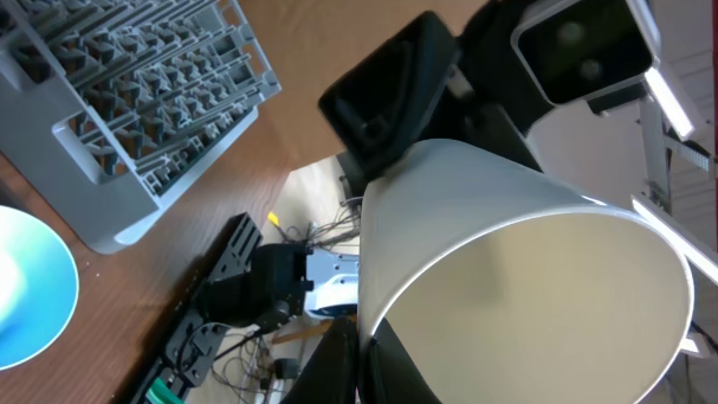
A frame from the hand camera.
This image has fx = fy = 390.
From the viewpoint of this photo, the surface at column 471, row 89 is 18.2 cm away.
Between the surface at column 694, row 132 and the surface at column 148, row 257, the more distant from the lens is the surface at column 694, row 132.
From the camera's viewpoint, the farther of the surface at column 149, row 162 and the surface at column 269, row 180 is the surface at column 269, row 180.
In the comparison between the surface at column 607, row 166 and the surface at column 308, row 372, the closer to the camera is the surface at column 308, row 372.
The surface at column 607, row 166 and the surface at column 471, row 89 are 435.1 cm apart.
